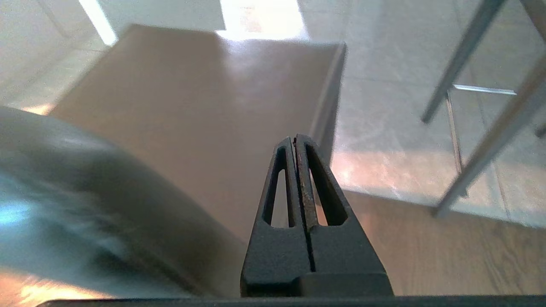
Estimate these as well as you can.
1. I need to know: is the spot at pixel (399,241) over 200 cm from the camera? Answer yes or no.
No.
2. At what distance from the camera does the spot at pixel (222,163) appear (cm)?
32.2 cm.
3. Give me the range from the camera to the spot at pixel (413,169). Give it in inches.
39.4 in.
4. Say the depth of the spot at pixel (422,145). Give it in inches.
41.8 in.
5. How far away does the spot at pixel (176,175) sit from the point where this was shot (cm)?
31.8 cm.
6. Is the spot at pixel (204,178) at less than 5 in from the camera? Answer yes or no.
No.
